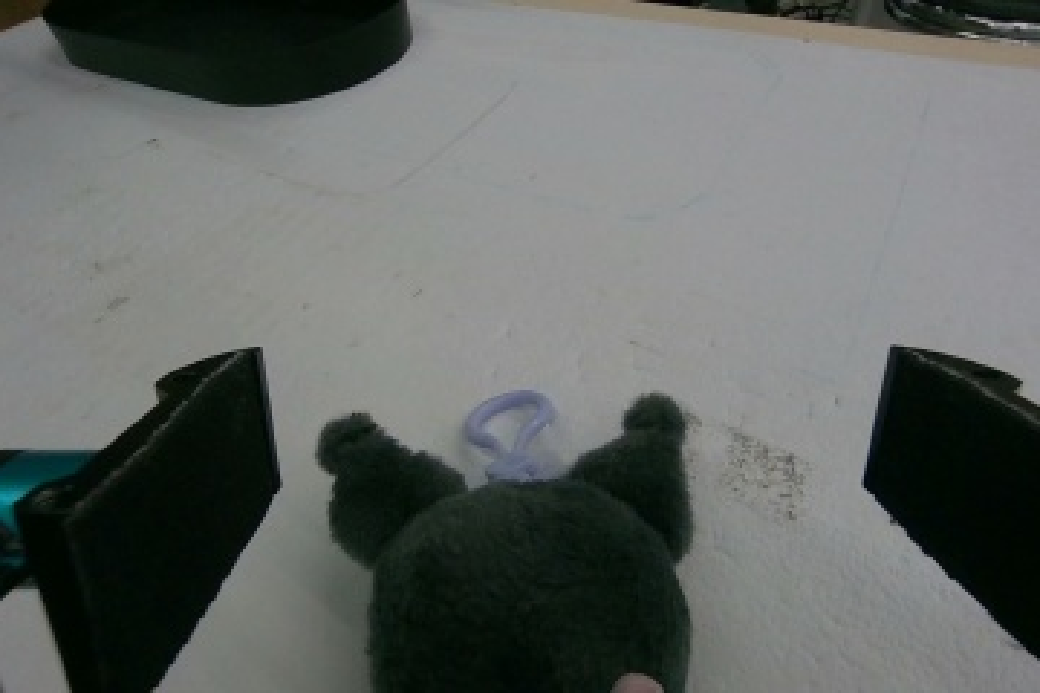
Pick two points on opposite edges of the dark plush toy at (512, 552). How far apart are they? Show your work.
Actual size ≈ 7.2 cm
Endpoints: (362, 562), (688, 542)
Apparent size = √((688 - 362)² + (562 - 542)²) = 327 px
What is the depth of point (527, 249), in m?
0.255
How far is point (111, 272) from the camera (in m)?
0.273
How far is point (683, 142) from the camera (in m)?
0.299
